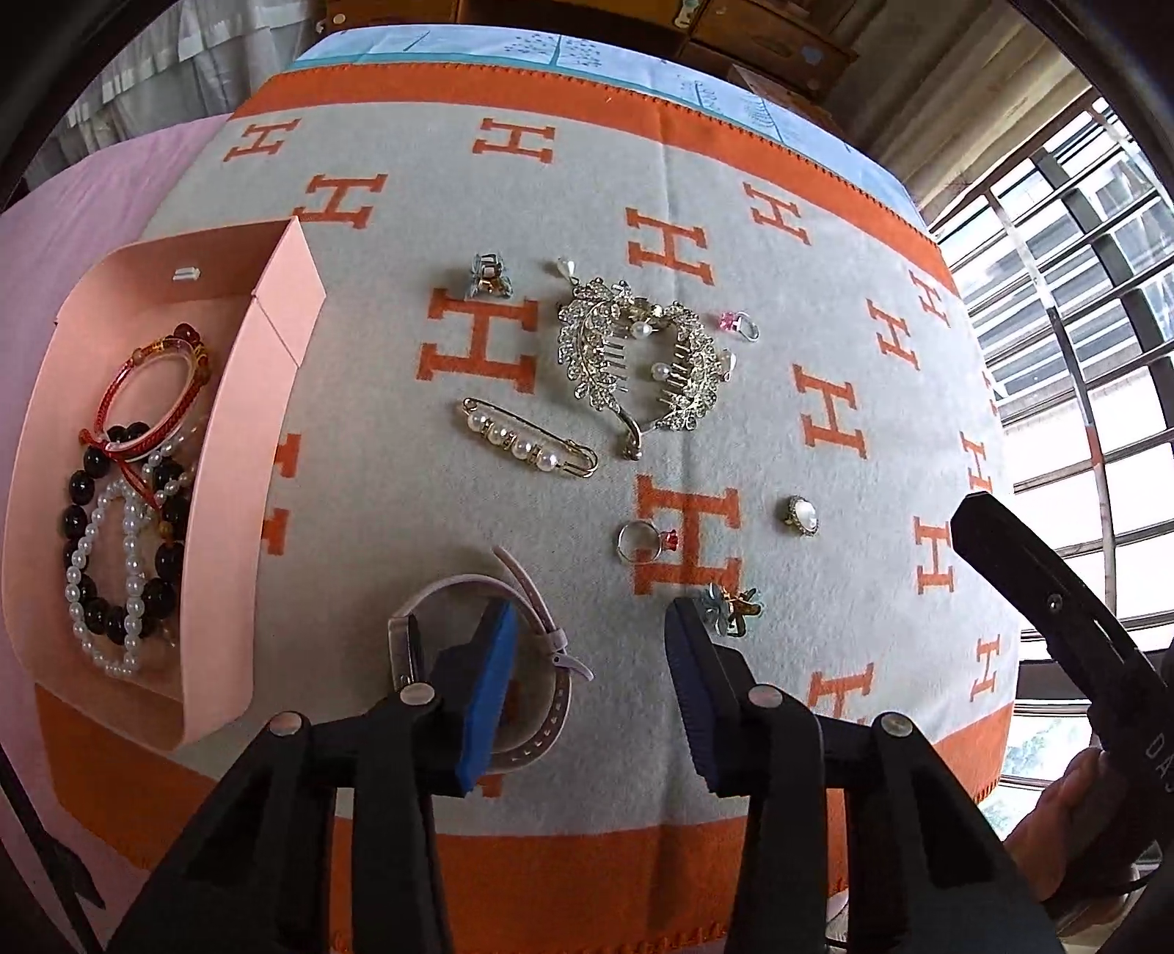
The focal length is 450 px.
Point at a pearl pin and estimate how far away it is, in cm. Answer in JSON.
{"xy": [525, 439], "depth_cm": 16.3}
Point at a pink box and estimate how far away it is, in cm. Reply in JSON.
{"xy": [221, 470], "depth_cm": 10.1}
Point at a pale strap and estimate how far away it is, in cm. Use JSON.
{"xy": [529, 610], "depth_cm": 14.5}
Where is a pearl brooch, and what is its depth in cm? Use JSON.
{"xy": [802, 516], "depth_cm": 18.0}
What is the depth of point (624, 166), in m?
0.212
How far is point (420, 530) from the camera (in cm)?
14.7
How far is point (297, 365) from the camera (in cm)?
14.5
